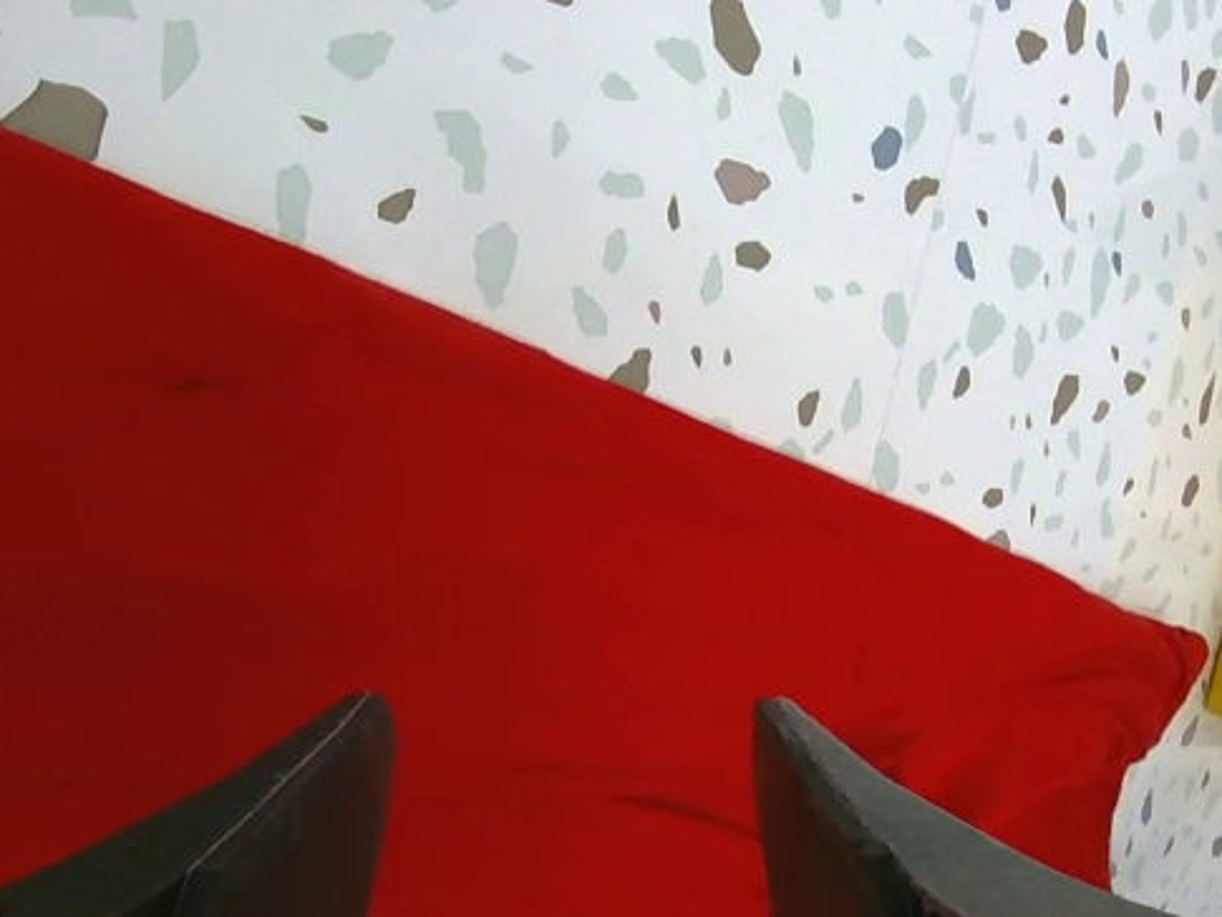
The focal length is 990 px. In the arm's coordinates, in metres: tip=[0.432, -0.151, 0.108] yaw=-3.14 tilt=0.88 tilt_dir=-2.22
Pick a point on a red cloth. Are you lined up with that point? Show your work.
Red cloth: at (157, 482)
Spot straight below the gripper: (336, 598)
Offset right in the picture ≈ -0.036 m
Offset up in the picture ≈ 0.029 m
Picture right, in the arm's axes = (cos(yaw), sin(yaw)) = (cos(-3.14), sin(-3.14)) = (-1.000, -0.002)
Picture up, in the arm's axes = (-sin(yaw), cos(yaw)) = (0.002, -1.000)
Move = offset right · picture right + offset up · picture up = -0.036 · (-1.000, -0.002) + 0.029 · (0.002, -1.000) = (0.036, -0.029) m
Target = tip + move = (0.432, -0.151) + (0.036, -0.029) = (0.468, -0.180) m
Length of the move = √(0.036² + (-0.029)²) = 0.046 m
Lined up (within 0.02 m)? 0.046 ≥ 0.02, so no
